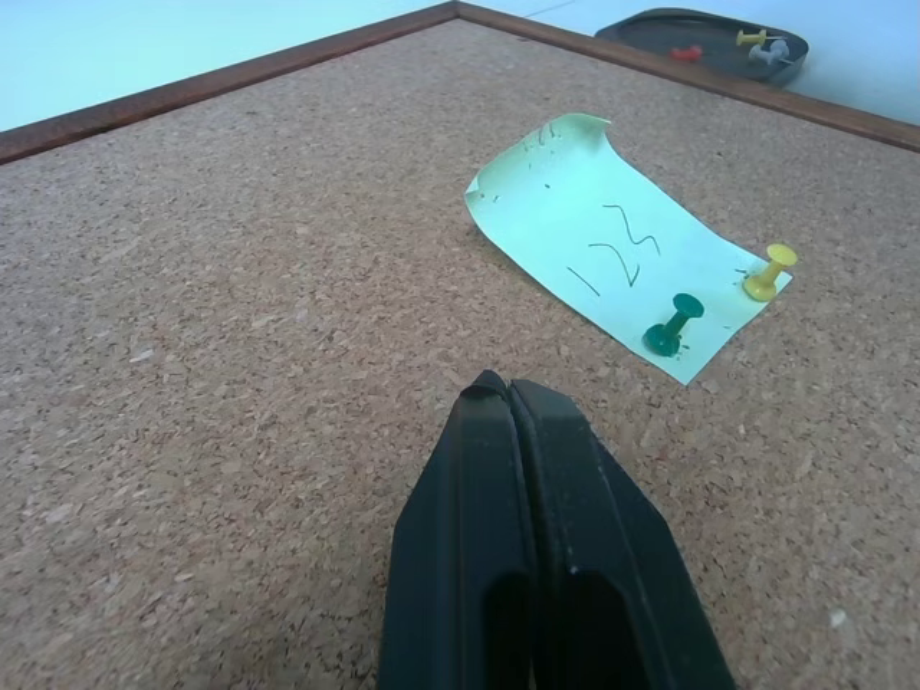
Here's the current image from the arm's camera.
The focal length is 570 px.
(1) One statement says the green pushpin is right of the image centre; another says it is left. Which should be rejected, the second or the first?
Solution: the second
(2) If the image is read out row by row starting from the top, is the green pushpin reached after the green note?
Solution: yes
